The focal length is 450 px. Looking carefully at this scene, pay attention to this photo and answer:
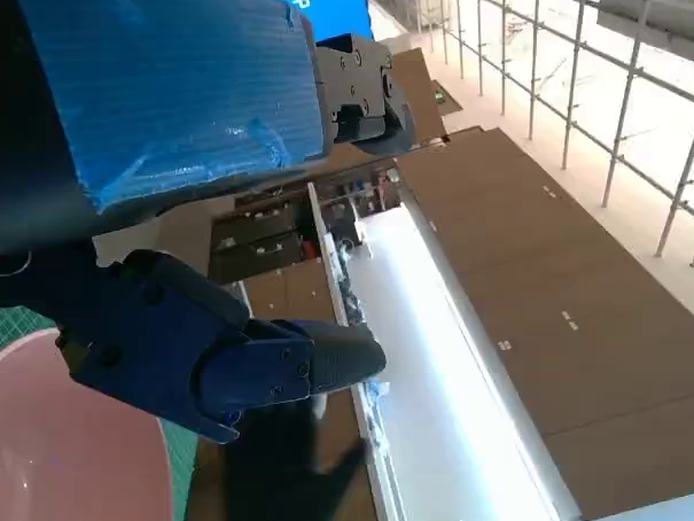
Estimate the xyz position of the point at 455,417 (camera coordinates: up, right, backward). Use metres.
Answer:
(-0.798, 0.554, -2.286)

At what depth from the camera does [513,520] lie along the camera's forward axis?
1882 mm

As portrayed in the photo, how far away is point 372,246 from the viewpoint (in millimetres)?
3479

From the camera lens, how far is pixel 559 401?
72.83 inches

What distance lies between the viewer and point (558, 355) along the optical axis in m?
2.00

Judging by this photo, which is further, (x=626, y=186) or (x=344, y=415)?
(x=626, y=186)

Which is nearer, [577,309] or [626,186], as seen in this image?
[577,309]

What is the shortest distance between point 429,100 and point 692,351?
2793 millimetres

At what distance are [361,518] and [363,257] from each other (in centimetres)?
196.9

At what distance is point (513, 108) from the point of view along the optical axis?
420.8cm

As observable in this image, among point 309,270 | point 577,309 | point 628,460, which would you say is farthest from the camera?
point 309,270

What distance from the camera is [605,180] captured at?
10.549 ft

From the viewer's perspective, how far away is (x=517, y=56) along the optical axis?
408.6cm

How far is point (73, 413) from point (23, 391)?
0.04 m

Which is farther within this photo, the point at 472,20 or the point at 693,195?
the point at 472,20

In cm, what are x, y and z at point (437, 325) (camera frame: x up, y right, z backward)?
(-39.5, 55.0, -274.3)

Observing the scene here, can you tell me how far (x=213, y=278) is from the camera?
3.04 m

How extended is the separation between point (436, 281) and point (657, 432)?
137.3 centimetres

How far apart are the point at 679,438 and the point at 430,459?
101.9 centimetres

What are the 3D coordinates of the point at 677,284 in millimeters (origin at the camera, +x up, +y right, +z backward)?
(-131, 1837, -2510)

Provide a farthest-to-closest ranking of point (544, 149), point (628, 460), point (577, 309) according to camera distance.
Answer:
point (544, 149) > point (577, 309) > point (628, 460)

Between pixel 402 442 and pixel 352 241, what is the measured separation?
5.457 ft

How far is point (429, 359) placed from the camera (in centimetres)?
258.4
